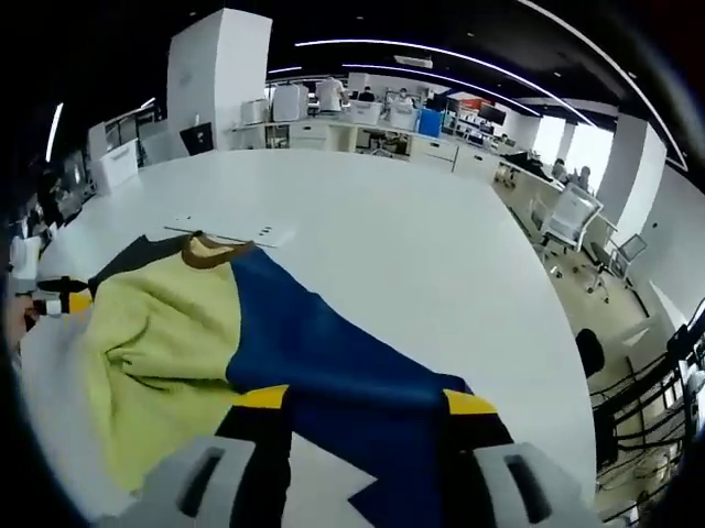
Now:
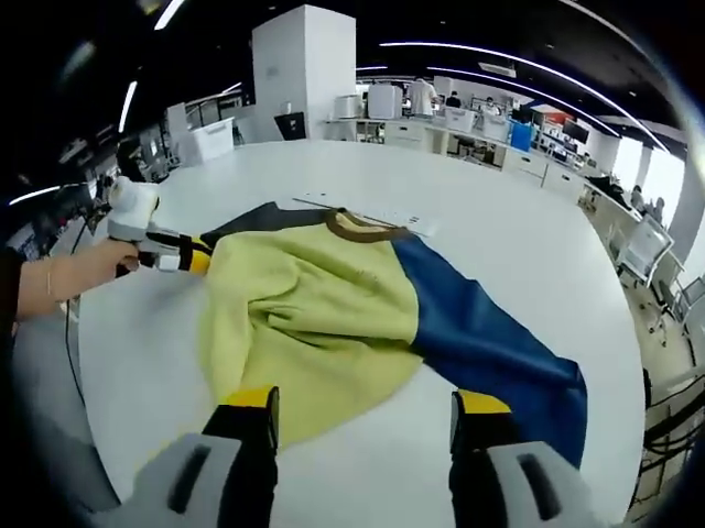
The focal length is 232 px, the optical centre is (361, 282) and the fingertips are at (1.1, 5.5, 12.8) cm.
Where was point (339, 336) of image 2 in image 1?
[172, 379]
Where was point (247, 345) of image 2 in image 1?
[107, 395]
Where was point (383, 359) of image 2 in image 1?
[206, 400]
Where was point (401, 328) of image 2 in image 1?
[218, 365]
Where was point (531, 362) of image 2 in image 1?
[384, 389]
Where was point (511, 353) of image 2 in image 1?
[350, 380]
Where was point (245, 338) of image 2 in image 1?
[107, 387]
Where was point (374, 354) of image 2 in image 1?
[199, 395]
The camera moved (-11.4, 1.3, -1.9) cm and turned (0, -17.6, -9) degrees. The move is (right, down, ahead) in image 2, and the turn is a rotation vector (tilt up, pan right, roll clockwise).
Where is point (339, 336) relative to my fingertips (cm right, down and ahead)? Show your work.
Match in image 1: (172, 379)
Lens distortion: too large to triangulate
Depth ≈ 21.0 cm
Right of the camera = (x − centre x) × depth / focal length = (339 − 361) × 21.0 / 232 = -2.0 cm
Down from the camera = (y − centre y) × depth / focal length = (336 − 282) × 21.0 / 232 = 4.9 cm
Offset = (right, down, depth) − fingertips = (-2.0, 4.9, 21.0) − (1.1, 5.5, 12.8) = (-3.1, -0.6, 8.2) cm
Between the fingers? no
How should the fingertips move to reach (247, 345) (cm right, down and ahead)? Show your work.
Match in image 1: (107, 395)
Lens distortion: too large to triangulate
Depth ≈ 19.6 cm
Right of the camera ≈ -10.9 cm
Down from the camera ≈ 6.0 cm
Offset = (right, down, depth) − fingertips = (-10.9, 6.0, 19.6) − (1.1, 5.5, 12.8) = (-12.0, 0.5, 6.8) cm
Between the fingers? no
